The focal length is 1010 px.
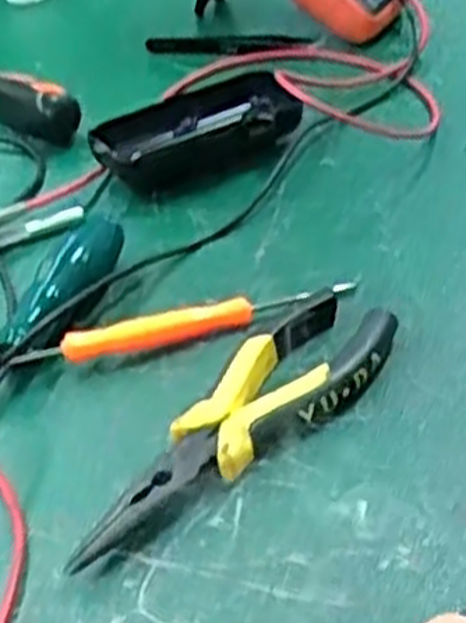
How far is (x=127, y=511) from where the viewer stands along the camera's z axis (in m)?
0.342

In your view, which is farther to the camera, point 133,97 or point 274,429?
point 133,97

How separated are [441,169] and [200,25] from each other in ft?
0.841

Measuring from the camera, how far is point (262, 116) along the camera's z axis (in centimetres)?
54.8

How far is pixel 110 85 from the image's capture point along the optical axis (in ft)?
2.204

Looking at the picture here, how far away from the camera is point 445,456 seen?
1.182ft

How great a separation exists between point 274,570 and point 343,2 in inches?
15.36

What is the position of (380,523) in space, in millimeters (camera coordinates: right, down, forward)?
(50, 72, 341)

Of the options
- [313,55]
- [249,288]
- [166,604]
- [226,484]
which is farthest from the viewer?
[313,55]

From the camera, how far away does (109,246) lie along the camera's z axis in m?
0.454

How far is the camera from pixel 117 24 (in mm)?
715

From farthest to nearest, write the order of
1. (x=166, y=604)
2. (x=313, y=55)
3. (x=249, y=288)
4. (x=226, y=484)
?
(x=313, y=55) → (x=249, y=288) → (x=226, y=484) → (x=166, y=604)

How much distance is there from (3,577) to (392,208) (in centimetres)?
25.2

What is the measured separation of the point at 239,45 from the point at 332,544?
38.1 centimetres

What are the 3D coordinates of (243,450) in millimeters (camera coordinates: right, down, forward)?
(4, 49, 358)

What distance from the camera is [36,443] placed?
39.0cm

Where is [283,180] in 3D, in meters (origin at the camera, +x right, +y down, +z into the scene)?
(0.026, -0.066, 0.512)

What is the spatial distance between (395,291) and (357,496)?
0.357 ft

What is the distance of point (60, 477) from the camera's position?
373 millimetres

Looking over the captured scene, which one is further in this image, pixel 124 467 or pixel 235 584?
pixel 124 467

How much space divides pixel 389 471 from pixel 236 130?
9.17 inches

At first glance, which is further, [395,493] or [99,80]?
[99,80]

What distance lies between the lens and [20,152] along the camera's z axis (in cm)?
56.7
